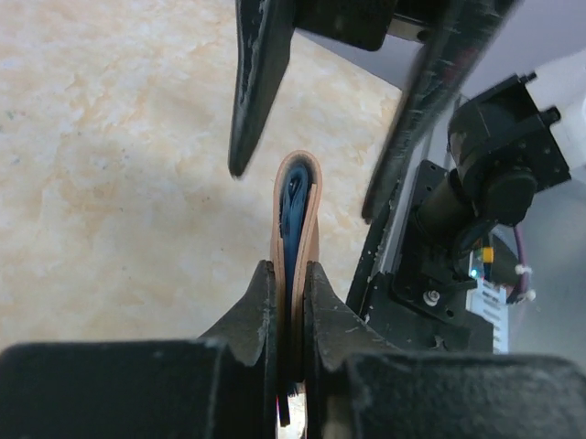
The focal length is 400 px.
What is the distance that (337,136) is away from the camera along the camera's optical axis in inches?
17.48

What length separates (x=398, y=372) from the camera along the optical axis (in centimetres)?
3.2

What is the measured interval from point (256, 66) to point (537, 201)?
1.596 ft

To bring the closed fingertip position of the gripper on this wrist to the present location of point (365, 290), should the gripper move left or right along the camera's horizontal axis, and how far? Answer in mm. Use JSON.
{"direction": "right", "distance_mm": 61}

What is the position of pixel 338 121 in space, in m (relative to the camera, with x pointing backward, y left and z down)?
(-0.462, -0.053, -0.115)

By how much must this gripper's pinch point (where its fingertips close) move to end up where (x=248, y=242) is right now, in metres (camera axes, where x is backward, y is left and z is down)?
(-0.171, 0.036, -0.001)

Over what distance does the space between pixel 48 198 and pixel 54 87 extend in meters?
0.125

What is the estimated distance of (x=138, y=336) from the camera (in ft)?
0.822

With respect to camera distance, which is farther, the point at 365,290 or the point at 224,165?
the point at 224,165

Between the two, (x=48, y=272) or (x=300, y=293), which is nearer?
(x=300, y=293)

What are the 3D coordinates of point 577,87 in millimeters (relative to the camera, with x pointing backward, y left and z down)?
(-254, -185, -86)

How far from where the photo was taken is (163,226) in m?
0.303

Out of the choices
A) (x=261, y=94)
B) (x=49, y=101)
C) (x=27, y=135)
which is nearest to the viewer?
(x=261, y=94)

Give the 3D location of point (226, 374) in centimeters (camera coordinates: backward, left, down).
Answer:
(-3.2, 0.5, 1.3)

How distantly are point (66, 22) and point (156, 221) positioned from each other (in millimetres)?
264

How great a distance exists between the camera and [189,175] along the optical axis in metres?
0.341

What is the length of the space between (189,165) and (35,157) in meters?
0.116

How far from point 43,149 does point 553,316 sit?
1.567ft

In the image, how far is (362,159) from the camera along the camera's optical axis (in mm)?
434

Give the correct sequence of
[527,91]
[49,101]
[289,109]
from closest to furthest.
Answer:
[527,91], [49,101], [289,109]

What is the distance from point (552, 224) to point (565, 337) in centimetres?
16.1

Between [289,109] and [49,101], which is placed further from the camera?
[289,109]

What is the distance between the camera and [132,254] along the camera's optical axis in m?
0.281

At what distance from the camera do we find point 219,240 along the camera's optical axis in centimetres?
31.2

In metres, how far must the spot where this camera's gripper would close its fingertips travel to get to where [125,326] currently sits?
0.156

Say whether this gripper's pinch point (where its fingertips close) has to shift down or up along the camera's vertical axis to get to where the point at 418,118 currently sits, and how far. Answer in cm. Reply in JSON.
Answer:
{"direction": "up", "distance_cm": 5.2}

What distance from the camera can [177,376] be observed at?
3.2cm
